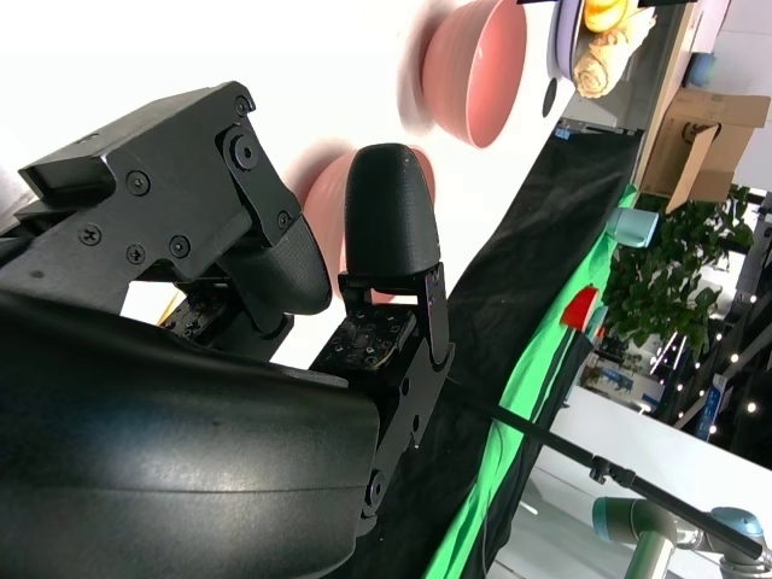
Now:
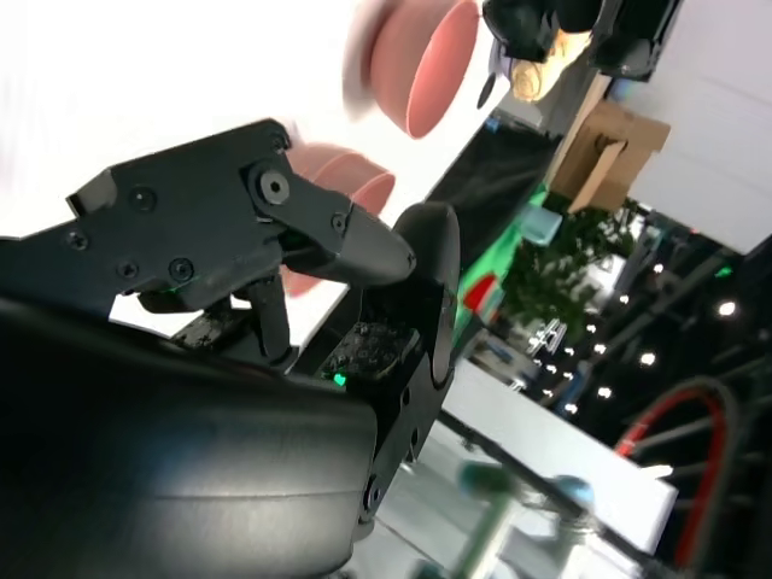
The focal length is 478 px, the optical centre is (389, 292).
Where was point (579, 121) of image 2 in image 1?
[659, 113]
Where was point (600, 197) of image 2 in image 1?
[700, 189]
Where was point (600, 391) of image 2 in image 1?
[748, 407]
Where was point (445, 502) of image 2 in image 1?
[583, 547]
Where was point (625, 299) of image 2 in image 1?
[753, 299]
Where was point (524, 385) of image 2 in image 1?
[650, 409]
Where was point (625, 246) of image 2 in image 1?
[741, 240]
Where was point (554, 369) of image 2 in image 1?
[682, 388]
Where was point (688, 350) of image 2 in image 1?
out of view
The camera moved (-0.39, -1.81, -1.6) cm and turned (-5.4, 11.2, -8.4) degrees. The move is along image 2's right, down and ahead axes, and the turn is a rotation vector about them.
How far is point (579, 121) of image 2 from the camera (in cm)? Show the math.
In image 1: (659, 113)
Lens distortion: small
With the camera's turn undone = (659, 113) rotated by (5.4, -11.2, 8.4) degrees = (578, 112)
Parallax in y = 112 - 121 = -9 px, too small to triangulate
Depth by eye ~ 158.3 cm
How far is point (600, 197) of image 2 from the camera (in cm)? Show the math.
In image 1: (700, 189)
Lens distortion: small
With the camera's turn undone = (700, 189) rotated by (5.4, -11.2, 8.4) degrees = (599, 191)
Parallax in y = 191 - 197 = -6 px, too small to triangulate
Depth by eye ~ 181.1 cm
